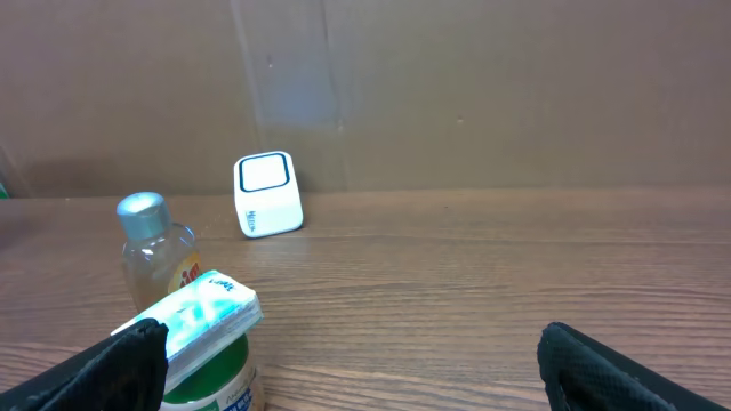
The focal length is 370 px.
1. What forward distance along the gripper's pointing direction separates the fingertips from the white-and-teal lid at <207, 344> in cm?
9.1
2. What forward distance along the gripper's pointing direction separates the fingertips from the silver cap at <143, 217> in cm?
15.6
3. What forward distance along the gripper's pointing direction separates the fingertips from the white box-shaped scanner at <268, 194> in cm?
40.7
4. Which way is the white box-shaped scanner at <268, 194>, left or right of the gripper jaws?
left
